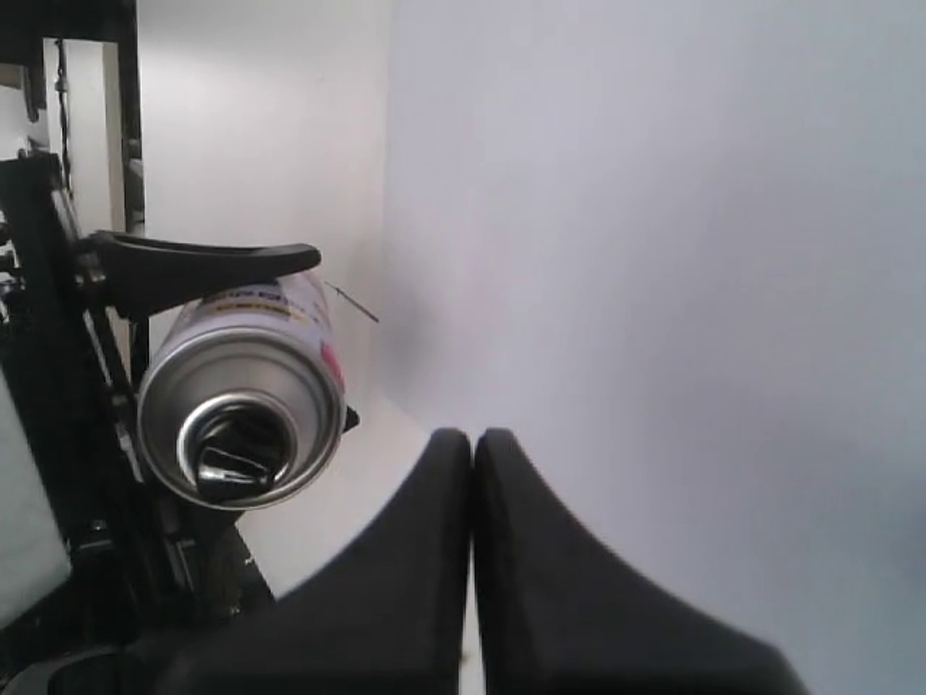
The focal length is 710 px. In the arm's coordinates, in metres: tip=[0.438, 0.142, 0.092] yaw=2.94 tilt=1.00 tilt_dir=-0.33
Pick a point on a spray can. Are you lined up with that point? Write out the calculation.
Spray can: pixel (242, 409)
Spot straight below the gripper: (824, 405)
Offset right in the picture ≈ -0.102 m
Offset up in the picture ≈ -0.013 m
Picture right, in the arm's axes = (cos(yaw), sin(yaw)) = (cos(2.94), sin(2.94)) = (-0.980, 0.200)
Picture up, in the arm's axes = (-sin(yaw), cos(yaw)) = (-0.200, -0.980)
Move = offset right · picture right + offset up · picture up = -0.102 · (-0.980, 0.200) + (-0.013) · (-0.200, -0.980) = (0.103, -0.008) m
New position = tip + move = (0.438, 0.142) + (0.103, -0.008) = (0.541, 0.134) m
Length of the move = √(0.103² + (-0.008)²) = 0.103 m
Lined up (within 0.02 m)? 0.103 ≥ 0.02, so no
